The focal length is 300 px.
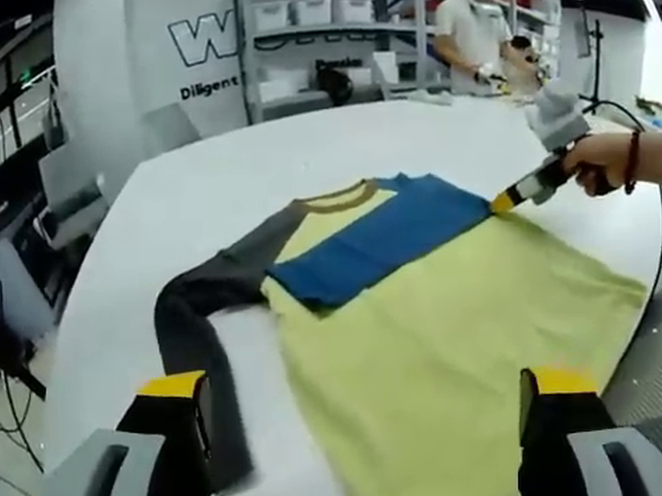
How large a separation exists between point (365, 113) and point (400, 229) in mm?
775

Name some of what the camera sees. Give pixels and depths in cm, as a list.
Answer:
- grey sleeve (194, 313): 27.7 cm
- white table (180, 187): 60.0 cm
- person (474, 27): 116.3 cm
- blue sleeve (376, 243): 33.6 cm
- long-sleeved garment (446, 327): 23.3 cm

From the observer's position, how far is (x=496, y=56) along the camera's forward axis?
124.7 cm

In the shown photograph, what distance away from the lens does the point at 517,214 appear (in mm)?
356

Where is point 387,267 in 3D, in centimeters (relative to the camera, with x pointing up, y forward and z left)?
(-2.0, 30.2, -5.8)

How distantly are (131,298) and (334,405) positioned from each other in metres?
0.292

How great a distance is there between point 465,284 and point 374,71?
240.1cm

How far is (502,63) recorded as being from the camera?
129.6 cm

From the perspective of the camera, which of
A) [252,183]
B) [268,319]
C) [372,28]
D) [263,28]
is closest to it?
[268,319]

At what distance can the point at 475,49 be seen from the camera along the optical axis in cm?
122.8

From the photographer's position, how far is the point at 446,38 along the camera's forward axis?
1.266 meters

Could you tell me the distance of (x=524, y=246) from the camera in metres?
0.300

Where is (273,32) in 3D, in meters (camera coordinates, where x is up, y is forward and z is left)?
(1.502, 1.665, 0.462)

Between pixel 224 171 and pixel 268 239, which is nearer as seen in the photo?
pixel 268 239

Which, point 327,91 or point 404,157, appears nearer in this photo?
point 404,157

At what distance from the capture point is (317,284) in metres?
0.295

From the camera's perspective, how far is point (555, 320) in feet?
0.688

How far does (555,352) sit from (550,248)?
16.1cm
